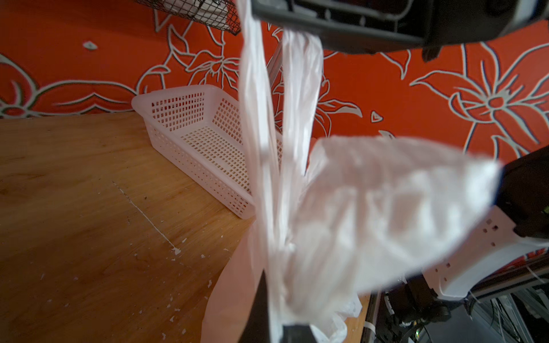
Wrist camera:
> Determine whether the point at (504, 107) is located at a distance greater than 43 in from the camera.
no
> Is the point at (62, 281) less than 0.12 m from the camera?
no
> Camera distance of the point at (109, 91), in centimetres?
approx. 44.7 cm
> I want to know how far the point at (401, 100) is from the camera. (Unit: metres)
approx. 0.604 m
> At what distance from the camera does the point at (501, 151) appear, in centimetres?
approx. 50.9 cm
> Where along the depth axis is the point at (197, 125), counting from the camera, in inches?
approx. 22.2 in
